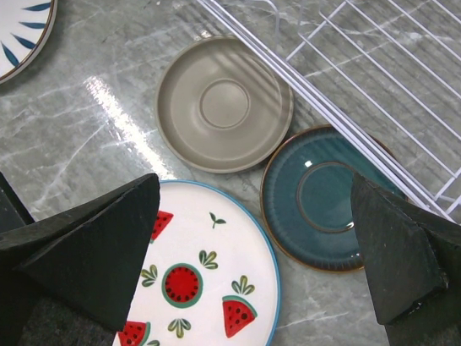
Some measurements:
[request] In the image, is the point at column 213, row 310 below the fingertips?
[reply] Yes.
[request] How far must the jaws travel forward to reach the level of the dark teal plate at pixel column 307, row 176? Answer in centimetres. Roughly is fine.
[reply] 10 centimetres.
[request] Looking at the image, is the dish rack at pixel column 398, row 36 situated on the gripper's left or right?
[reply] Right.
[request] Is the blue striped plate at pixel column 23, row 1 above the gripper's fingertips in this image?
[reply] Yes.
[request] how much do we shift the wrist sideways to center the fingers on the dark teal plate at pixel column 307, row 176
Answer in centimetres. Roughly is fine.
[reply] 5 centimetres right.
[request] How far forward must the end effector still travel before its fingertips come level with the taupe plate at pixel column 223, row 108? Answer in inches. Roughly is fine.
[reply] 7 inches.
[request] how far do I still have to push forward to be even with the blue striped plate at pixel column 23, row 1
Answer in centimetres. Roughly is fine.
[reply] 28 centimetres.
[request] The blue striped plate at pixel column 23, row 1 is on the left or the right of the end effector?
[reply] Left.
